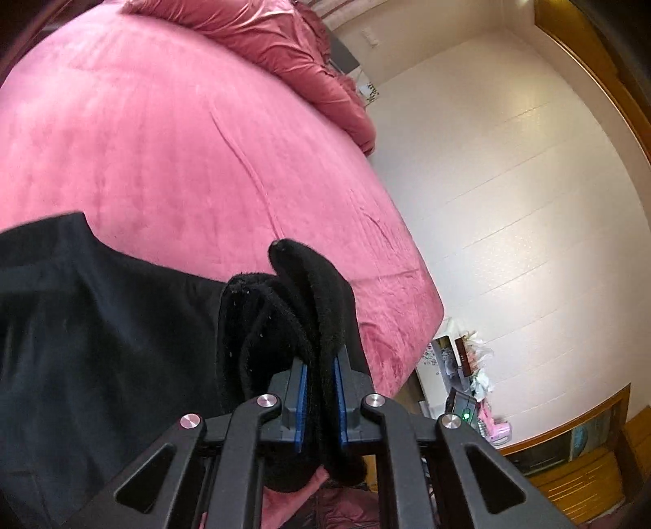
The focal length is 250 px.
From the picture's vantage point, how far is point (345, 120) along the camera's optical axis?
1.144m

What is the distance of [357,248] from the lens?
0.579 metres

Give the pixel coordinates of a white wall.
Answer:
(509,204)

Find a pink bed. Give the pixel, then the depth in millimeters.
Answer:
[163, 143], 239 millimeters

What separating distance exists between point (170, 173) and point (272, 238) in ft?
0.552

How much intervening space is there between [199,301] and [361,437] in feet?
0.610

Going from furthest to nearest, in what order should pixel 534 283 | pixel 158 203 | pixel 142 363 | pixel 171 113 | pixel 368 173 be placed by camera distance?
pixel 534 283 > pixel 368 173 > pixel 171 113 > pixel 158 203 > pixel 142 363

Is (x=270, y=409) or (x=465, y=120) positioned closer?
(x=270, y=409)

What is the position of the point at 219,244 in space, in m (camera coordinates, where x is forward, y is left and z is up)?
(0.263, 0.112, 0.045)

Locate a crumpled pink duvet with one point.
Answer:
(285,45)

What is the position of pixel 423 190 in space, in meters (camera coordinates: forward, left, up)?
(1.824, -0.856, 0.767)

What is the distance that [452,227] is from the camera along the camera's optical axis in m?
1.724

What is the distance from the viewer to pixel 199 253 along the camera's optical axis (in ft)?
0.776

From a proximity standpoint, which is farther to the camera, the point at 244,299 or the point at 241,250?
the point at 241,250

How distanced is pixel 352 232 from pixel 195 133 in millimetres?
422

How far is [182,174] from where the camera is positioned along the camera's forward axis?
251 mm

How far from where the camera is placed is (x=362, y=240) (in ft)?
2.092

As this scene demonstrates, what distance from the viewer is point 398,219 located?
3.892 feet

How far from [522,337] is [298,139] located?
6.468 feet

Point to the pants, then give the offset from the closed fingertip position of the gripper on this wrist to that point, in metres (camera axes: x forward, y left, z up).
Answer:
[309,293], offset (-0.011, 0.004, 0.030)

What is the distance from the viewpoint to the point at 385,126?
1.945m
